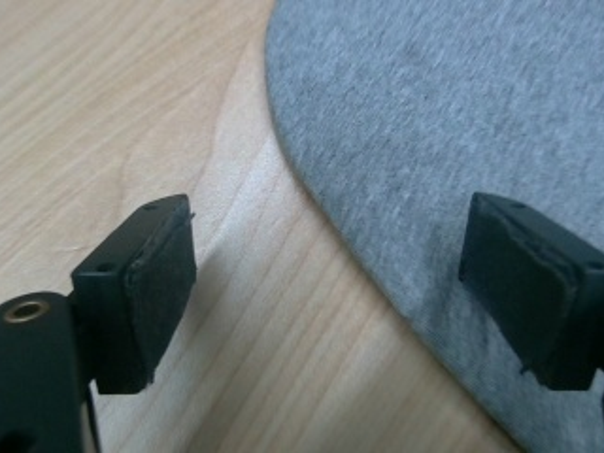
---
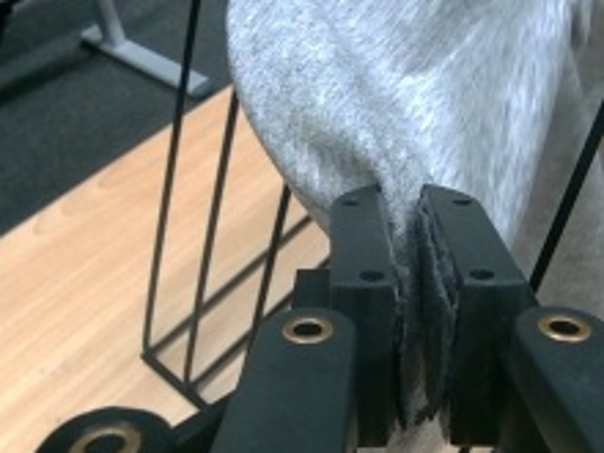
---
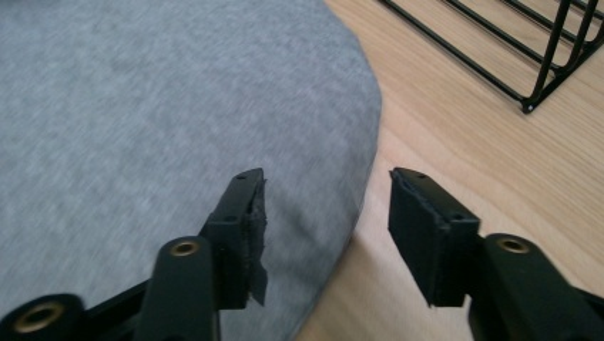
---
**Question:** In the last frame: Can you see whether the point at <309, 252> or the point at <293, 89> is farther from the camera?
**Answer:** Looks like the point at <293, 89>.

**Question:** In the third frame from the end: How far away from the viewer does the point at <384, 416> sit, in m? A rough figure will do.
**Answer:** Maybe 0.09 meters.

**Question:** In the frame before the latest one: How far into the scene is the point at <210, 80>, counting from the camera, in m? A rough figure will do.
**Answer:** Its depth is about 1.60 meters.

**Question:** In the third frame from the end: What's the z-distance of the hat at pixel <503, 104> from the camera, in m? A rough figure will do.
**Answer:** 0.13 meters or so.

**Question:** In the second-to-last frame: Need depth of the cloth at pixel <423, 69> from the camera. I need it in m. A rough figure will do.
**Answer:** The depth is 0.15 meters.

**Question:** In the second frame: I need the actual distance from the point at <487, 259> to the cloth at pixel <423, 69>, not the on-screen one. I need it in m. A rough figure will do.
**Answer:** Roughly 0.08 meters.

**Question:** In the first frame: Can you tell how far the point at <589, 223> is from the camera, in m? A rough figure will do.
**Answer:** Maybe 0.11 meters.

